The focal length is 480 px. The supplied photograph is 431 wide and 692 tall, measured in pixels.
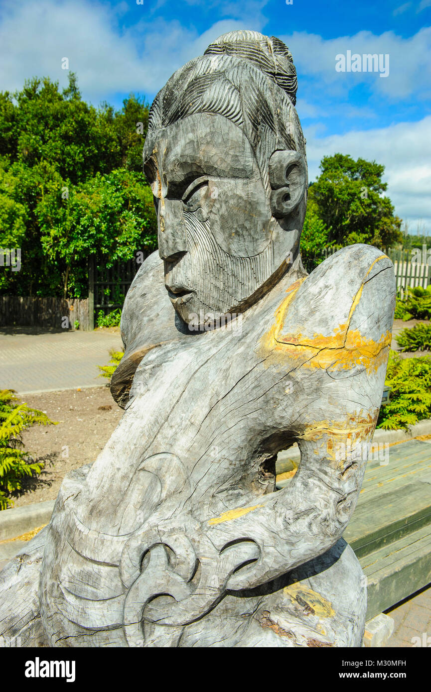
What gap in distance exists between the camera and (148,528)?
58.6 inches

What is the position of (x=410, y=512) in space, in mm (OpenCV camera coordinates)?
(1359, 1156, 3334)

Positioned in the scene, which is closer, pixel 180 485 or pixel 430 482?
pixel 180 485

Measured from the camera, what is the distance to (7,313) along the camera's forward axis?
1662 cm

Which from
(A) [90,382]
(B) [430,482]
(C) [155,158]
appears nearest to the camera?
(C) [155,158]

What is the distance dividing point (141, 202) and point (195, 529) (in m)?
13.6

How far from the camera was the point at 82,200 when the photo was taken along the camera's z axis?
1306 centimetres

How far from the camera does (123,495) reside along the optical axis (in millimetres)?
1586

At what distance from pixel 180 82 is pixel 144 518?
148 centimetres

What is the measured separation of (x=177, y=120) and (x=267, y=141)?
0.31 meters

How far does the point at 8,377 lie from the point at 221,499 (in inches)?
328

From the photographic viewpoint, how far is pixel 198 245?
1668 mm

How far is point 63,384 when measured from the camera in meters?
8.67

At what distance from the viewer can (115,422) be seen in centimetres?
682

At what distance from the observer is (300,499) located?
144 centimetres

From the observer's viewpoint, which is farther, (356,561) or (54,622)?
(356,561)

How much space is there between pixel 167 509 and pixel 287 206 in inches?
43.1

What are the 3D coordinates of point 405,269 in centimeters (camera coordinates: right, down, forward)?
(741, -300, 1867)

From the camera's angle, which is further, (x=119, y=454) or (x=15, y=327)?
(x=15, y=327)

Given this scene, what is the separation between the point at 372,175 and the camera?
847 inches

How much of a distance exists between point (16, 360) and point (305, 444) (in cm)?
1036

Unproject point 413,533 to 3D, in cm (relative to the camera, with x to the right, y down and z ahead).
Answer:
(138, 131, 334)

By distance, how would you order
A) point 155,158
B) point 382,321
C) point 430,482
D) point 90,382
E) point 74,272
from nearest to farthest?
point 382,321
point 155,158
point 430,482
point 90,382
point 74,272
